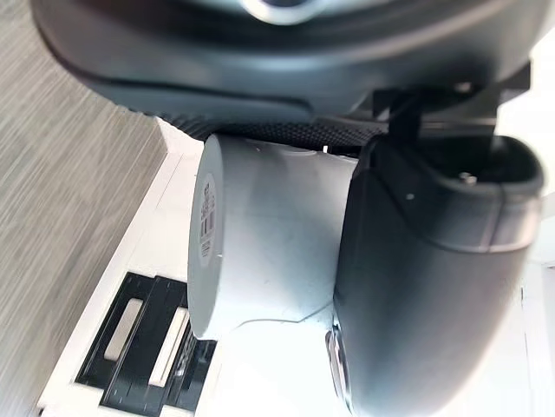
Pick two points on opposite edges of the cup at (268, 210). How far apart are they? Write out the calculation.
Physical size ≈ 5.4 cm
Opposite edges: (248, 320), (281, 145)
Size in pixels = √((281 - 248)² + (320 - 145)²) = 178 px
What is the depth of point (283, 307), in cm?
7.1
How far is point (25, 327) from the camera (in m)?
1.04
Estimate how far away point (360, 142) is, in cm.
8.2
